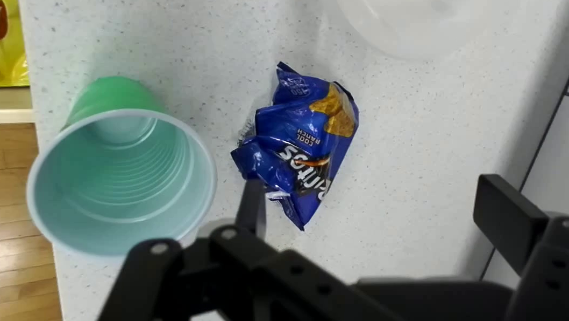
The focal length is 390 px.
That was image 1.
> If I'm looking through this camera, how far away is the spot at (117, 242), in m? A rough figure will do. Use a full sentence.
The spot at (117, 242) sits 0.23 m from the camera.
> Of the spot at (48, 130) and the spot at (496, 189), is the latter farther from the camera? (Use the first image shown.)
no
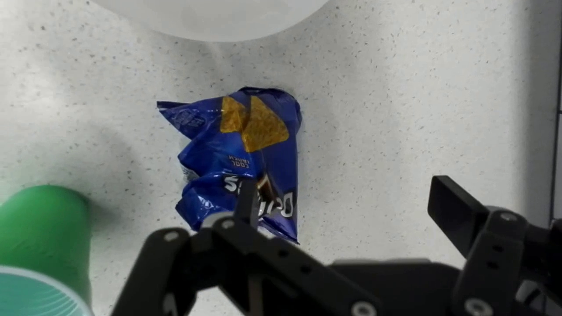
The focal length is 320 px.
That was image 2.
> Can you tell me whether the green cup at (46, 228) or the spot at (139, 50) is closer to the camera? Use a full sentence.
Looking at the green cup at (46, 228) and the spot at (139, 50), the camera sits closer to the green cup at (46, 228).
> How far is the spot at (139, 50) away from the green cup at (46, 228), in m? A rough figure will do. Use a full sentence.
The actual distance between the spot at (139, 50) and the green cup at (46, 228) is close to 0.13 m.
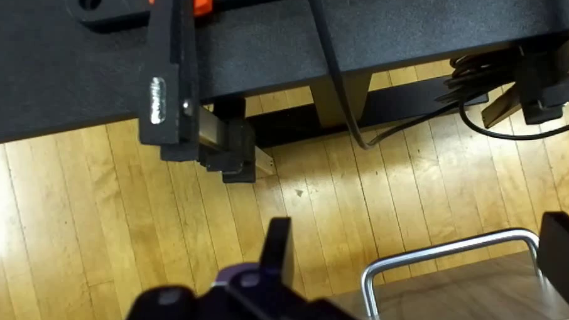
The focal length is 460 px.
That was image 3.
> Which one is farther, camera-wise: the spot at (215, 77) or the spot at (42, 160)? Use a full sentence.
Checking the spot at (215, 77) against the spot at (42, 160), the farther from the camera turns out to be the spot at (42, 160).
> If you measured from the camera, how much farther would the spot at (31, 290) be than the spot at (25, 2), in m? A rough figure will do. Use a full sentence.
From the camera, the spot at (31, 290) is more distant than the spot at (25, 2) by 0.77 m.
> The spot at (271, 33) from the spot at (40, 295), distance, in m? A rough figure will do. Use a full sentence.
The spot at (271, 33) and the spot at (40, 295) sit about 1.01 m from each other.
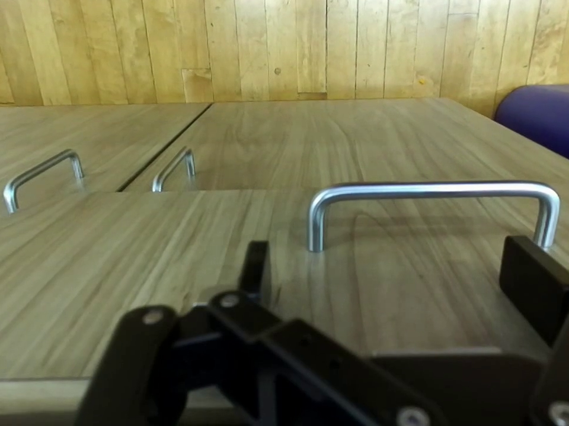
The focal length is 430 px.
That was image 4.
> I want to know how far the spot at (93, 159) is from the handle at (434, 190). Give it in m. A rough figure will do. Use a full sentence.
Taking depth into account, the spot at (93, 159) and the handle at (434, 190) are 0.40 m apart.
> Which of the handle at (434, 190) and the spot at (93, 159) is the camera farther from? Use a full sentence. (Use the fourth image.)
Of the handle at (434, 190) and the spot at (93, 159), the one sitting further away is the spot at (93, 159).
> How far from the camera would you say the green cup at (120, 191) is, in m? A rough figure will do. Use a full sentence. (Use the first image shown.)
In camera coordinates, the green cup at (120, 191) has a depth of 0.26 m.
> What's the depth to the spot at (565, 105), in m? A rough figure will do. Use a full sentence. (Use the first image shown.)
The spot at (565, 105) is at a depth of 0.50 m.
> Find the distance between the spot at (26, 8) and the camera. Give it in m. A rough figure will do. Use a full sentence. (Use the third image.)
From where the picture was taken, the spot at (26, 8) is about 0.27 m away.
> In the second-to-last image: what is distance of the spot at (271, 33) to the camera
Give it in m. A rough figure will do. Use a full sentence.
The distance between the camera and the spot at (271, 33) comes out to 0.25 m.
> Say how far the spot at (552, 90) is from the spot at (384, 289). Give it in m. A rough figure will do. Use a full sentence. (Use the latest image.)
A string stretched from the spot at (552, 90) to the spot at (384, 289) would measure 0.76 m.
